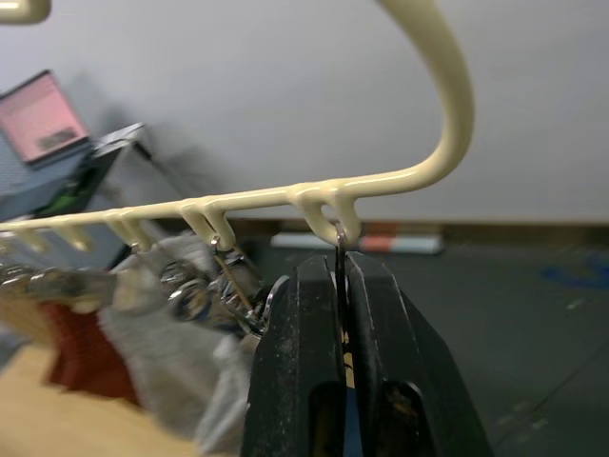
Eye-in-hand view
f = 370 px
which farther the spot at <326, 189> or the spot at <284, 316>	spot at <326, 189>
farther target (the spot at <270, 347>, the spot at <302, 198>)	spot at <302, 198>
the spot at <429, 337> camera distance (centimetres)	6.6
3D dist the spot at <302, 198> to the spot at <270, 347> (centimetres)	4.6
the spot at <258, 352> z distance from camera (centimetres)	6.5
